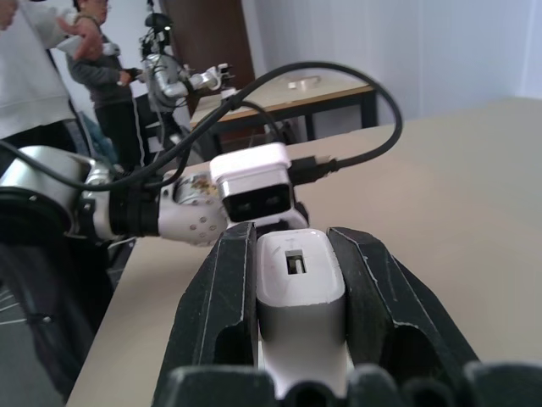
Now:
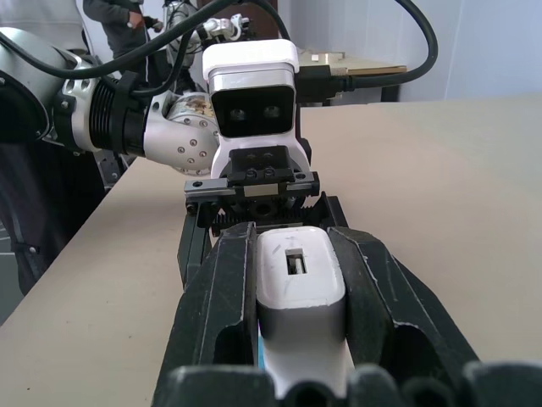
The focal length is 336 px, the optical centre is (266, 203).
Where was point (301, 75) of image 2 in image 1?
[292, 168]
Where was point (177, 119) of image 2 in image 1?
[186, 202]
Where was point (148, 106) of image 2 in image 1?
[159, 194]
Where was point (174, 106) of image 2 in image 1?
[179, 188]
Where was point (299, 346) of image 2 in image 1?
moved
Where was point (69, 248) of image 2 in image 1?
[101, 334]
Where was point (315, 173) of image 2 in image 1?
hidden
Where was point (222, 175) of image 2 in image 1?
hidden
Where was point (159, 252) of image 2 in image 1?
hidden
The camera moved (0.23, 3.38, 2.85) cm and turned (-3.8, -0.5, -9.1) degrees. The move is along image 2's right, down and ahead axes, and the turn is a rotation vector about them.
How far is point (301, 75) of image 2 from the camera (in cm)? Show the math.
Same point in image 1: (292, 168)
Lens distortion: small
Without the rotation = (292, 168) rotated by (3.8, 0.5, 9.1) degrees = (302, 150)
Shift in y = 150 − 75 = 75 px
Pixels from centre = 150 − 203 = -53 px
Depth = (focal length × move down − pixels from centre × move ahead) ÷ shift = (336 × 3.38 − (-53) × 2.85) ÷ 75 = (1135.68 − (-151.05)) ÷ 75 = 1286.73 ÷ 75 = 17.2 cm
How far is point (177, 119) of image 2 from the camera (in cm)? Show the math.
Same point in image 1: (186, 202)
Lens distortion: small
Without the rotation = (186, 202) rotated by (3.8, 0.5, 9.1) degrees = (192, 167)
Shift in y = 167 − 119 = 48 px
Pixels from centre = 167 − 203 = -36 px
Depth = (focal length × move down − pixels from centre × move ahead) ÷ shift = (336 × 3.38 − (-36) × 2.85) ÷ 48 = (1135.68 − (-102.6)) ÷ 48 = 1238.28 ÷ 48 = 25.8 cm
